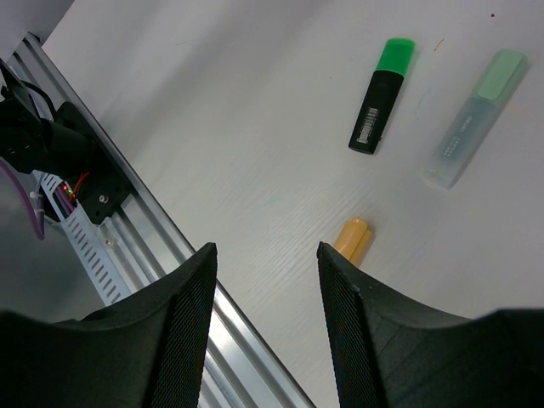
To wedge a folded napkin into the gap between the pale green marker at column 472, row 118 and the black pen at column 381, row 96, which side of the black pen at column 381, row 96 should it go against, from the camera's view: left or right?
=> Right
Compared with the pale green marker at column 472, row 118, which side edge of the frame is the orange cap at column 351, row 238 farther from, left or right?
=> Right
